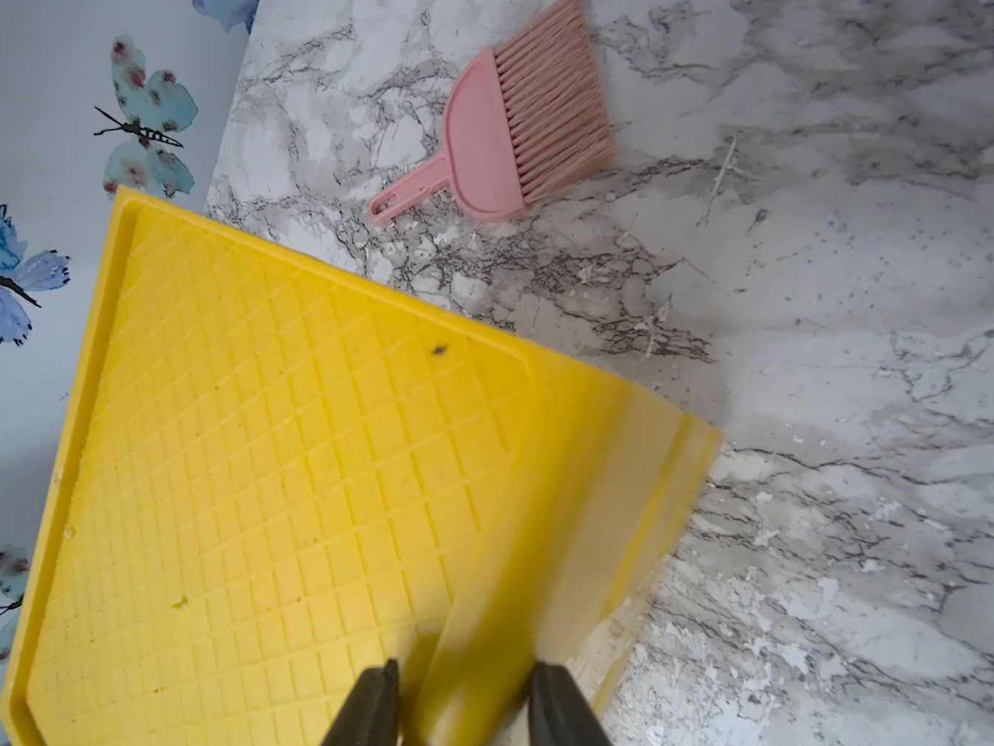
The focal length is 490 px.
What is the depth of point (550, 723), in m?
0.077
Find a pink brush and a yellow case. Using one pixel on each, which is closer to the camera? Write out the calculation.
Pink brush: pixel (528, 134), depth ≈ 33.0 cm
Yellow case: pixel (347, 482), depth ≈ 10.9 cm
Compare the depths: 10.9 < 33.0
Answer: yellow case
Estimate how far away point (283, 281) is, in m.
0.125
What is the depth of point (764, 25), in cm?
26.8
